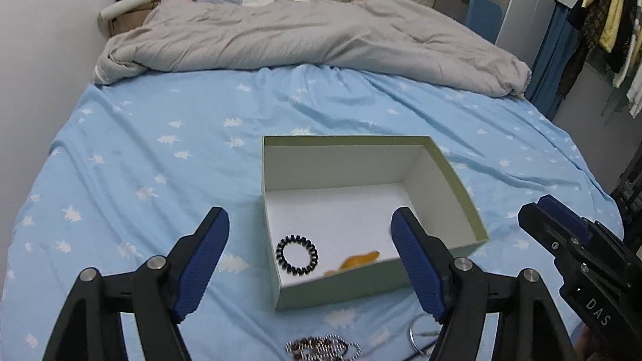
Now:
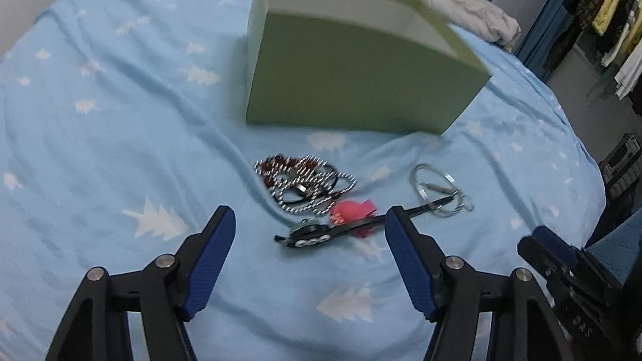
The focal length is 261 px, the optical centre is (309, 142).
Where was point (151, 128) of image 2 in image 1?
[201, 320]
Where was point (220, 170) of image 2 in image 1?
[262, 353]
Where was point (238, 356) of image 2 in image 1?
out of view
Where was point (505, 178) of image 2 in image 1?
hidden
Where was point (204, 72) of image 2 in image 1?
[232, 258]
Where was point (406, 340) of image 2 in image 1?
out of view
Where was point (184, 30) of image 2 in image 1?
[203, 198]
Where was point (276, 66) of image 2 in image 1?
[294, 297]
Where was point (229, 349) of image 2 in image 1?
out of view
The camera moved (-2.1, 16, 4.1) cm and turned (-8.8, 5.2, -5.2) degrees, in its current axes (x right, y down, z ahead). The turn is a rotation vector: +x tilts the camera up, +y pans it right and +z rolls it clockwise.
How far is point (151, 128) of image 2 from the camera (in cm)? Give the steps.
Match in image 1: (201, 320)
Lens distortion: too large to triangulate
Depth by eye ≈ 19.1 cm
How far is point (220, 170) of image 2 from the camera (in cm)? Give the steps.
Match in image 1: (262, 353)
Lens distortion: too large to triangulate
Depth by eye ≈ 18.6 cm
